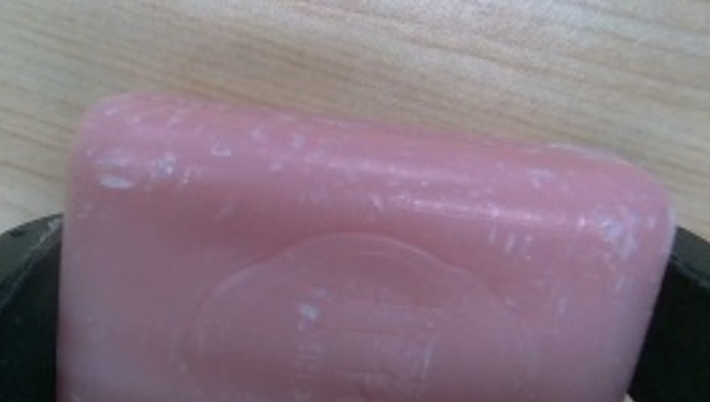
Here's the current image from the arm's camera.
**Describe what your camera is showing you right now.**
A pink bar of soap with whitish marks and a faint embossed oval is seen up close, with dark shapes on either side and a light wood-grain surface behind it.

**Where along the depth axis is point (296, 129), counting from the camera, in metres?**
Roughly 0.065 m.

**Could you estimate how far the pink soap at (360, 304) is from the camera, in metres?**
0.066 m or so.

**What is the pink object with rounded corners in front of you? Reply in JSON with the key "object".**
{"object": "bar of soap"}

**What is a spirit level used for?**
It is used to check whether a surface is perfectly horizontal or vertical.

